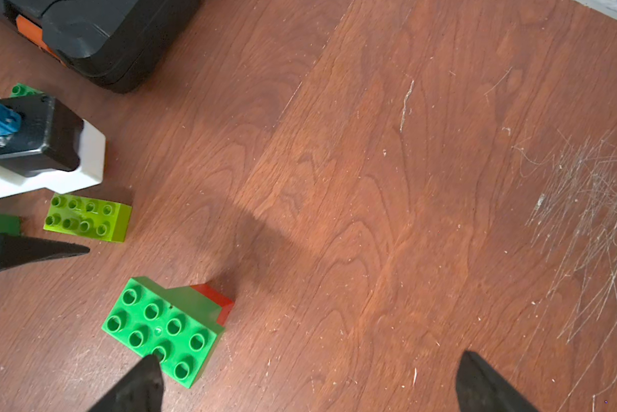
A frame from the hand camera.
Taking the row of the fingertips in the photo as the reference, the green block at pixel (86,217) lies above it.
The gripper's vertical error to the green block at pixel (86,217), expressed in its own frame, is 67 mm down.
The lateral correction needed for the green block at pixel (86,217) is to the left.
